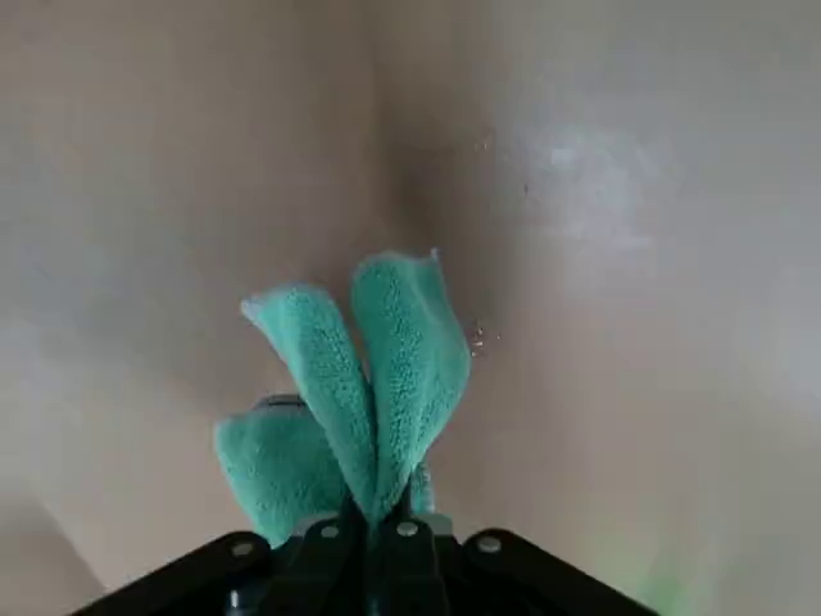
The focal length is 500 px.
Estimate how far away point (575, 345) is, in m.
0.340
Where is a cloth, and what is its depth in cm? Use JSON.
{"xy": [289, 461], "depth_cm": 18.0}
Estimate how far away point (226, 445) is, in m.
0.207
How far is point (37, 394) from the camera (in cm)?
27.5
